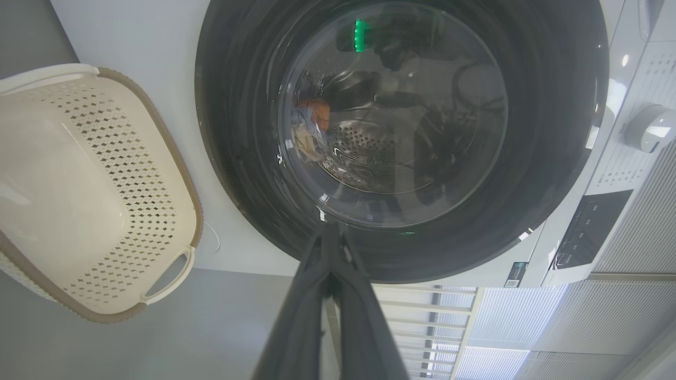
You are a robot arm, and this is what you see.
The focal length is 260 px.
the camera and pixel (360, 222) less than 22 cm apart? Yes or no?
No.
